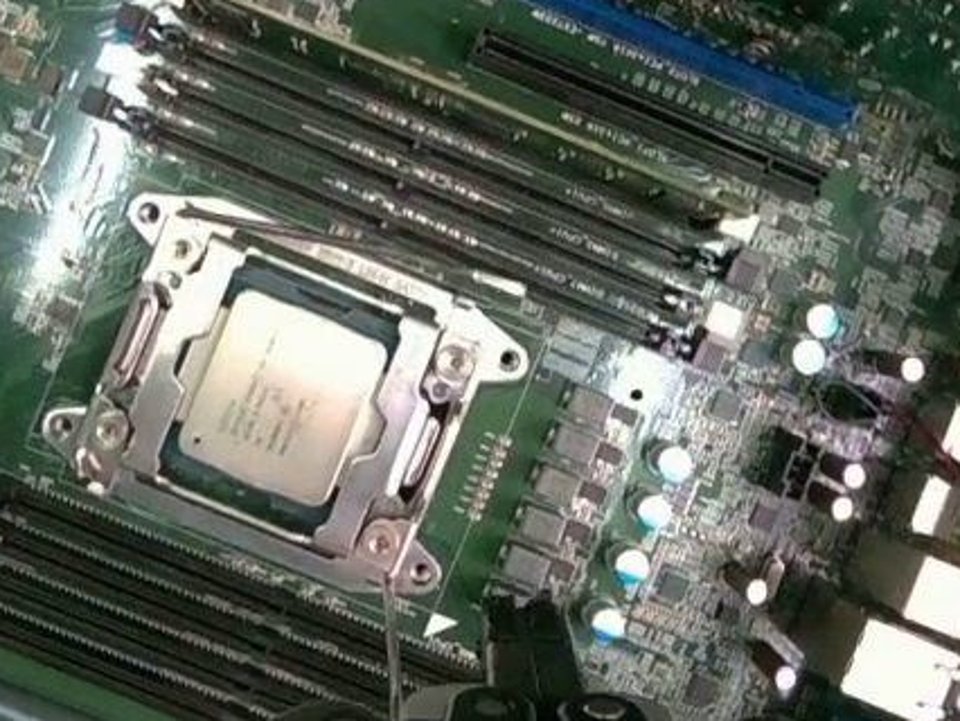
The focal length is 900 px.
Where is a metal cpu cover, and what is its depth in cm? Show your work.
Location: (289, 386)
Opposite edges: (122, 329), (445, 460)
Apparent size = sqrt((445 - 122)^2 + (460 - 329)^2) = 349 px
Actual size ≈ 8.2 cm
Depth = focal length * actual size / apparent size = 900 * 8.2 / 349 = 21.1 cm
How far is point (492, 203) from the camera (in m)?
0.214
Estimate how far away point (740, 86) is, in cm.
21.5
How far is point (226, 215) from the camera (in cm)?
20.9
